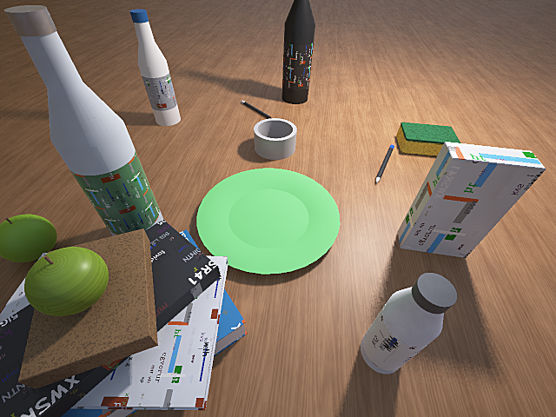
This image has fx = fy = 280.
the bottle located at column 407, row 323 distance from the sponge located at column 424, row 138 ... 48.9 centimetres
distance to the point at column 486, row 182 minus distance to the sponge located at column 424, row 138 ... -27.2 centimetres
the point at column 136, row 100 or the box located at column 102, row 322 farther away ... The point at column 136, row 100
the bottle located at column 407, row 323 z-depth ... 23.9 centimetres
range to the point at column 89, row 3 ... 162.3 centimetres
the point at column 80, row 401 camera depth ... 25.0 centimetres
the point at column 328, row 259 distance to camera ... 42.4 centimetres
